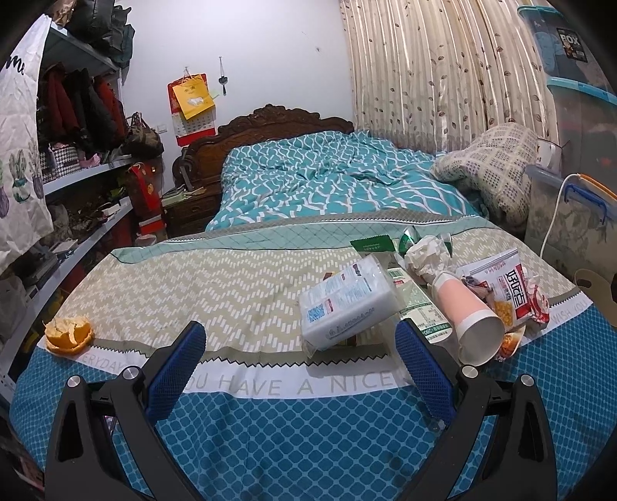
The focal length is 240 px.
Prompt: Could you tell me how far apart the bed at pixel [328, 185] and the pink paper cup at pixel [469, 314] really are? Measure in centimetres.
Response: 92.1 cm

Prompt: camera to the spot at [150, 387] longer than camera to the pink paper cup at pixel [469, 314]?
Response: no

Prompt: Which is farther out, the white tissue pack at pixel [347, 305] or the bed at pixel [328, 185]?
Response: the bed

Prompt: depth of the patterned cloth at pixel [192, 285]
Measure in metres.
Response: 0.391 m

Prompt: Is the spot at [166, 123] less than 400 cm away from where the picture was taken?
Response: yes

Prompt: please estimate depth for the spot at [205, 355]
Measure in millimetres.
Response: 250 mm

